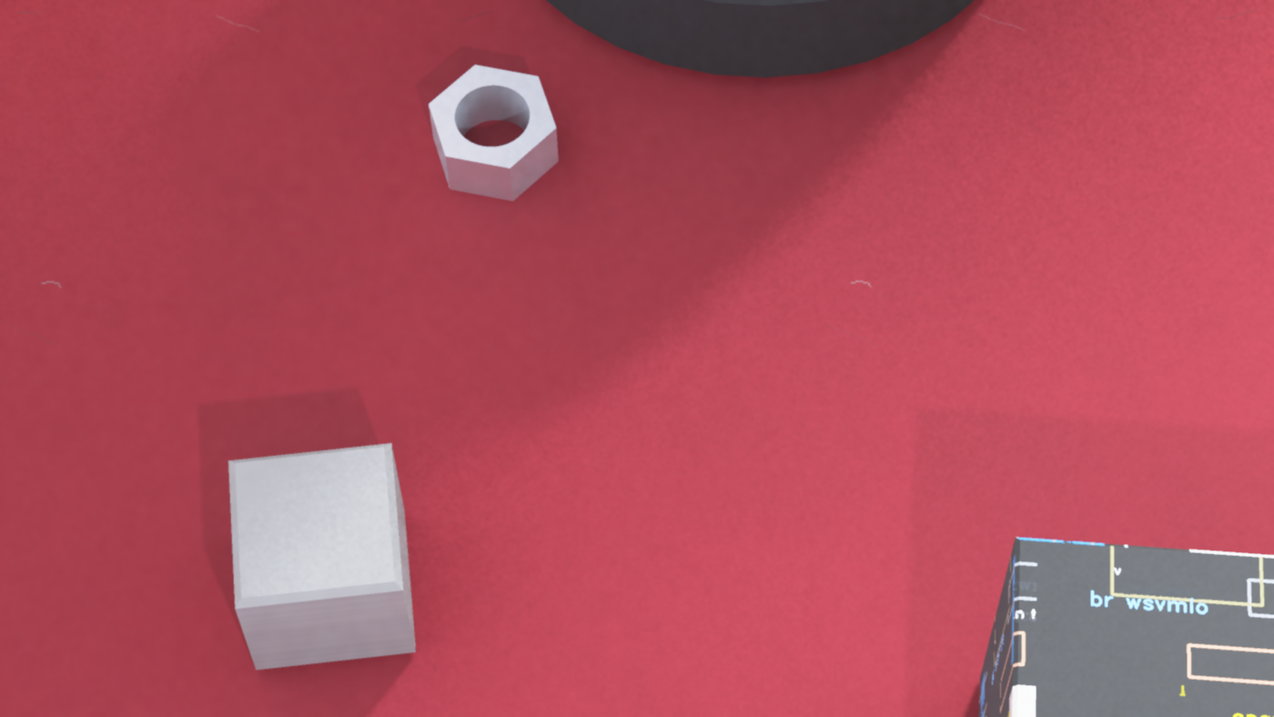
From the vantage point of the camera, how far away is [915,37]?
617 millimetres

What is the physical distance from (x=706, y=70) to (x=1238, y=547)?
163 mm

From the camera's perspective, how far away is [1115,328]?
0.584m

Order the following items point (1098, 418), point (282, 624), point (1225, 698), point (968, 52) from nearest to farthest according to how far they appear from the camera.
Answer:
point (1225, 698), point (282, 624), point (1098, 418), point (968, 52)

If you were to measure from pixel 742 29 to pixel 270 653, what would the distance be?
0.176 m

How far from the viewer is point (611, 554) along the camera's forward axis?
1.831 feet

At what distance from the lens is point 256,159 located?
0.609 meters

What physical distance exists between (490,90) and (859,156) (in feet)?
0.280

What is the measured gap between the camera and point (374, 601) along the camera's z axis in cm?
52.3

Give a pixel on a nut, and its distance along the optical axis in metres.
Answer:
[488,104], 0.608 metres

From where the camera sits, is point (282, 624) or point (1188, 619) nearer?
point (1188, 619)

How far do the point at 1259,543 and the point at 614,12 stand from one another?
186 millimetres

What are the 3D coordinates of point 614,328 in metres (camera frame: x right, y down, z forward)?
(-0.005, -0.007, 0.586)

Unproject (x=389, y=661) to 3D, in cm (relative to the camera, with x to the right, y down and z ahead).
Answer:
(-5.1, 6.2, 54.7)

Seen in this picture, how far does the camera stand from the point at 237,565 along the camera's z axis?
52.2cm

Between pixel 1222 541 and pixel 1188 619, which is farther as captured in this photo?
pixel 1222 541

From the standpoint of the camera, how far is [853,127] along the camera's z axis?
61.2cm

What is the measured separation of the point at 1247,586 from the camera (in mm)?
480
